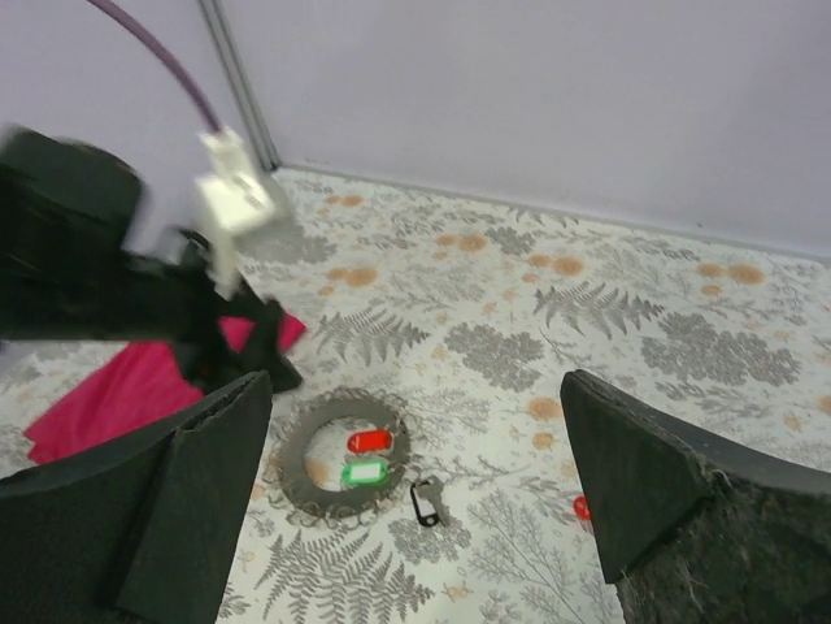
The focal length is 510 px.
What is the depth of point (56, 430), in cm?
57.5
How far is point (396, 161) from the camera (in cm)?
91.4
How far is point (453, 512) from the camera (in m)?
0.467
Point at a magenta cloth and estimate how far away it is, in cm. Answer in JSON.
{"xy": [136, 389], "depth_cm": 61.8}
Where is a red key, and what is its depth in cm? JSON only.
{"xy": [379, 438], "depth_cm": 52.6}
